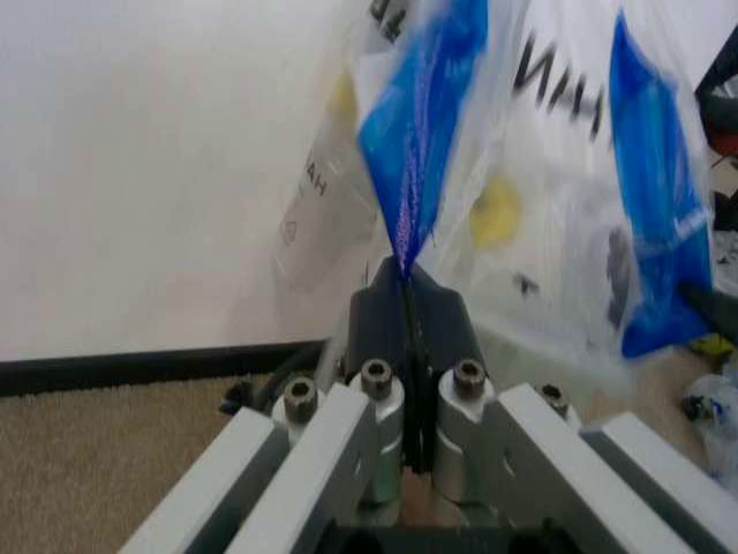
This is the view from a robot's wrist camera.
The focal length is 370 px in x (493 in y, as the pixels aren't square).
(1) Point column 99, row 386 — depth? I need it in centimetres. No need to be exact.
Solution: 55 centimetres
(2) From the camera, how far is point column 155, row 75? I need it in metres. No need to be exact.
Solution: 0.36 metres
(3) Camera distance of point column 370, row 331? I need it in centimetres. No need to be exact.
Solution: 11 centimetres
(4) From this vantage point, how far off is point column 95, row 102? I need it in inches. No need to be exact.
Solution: 14 inches
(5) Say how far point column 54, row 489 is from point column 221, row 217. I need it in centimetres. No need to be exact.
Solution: 33 centimetres
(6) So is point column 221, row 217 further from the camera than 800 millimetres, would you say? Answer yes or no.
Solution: no
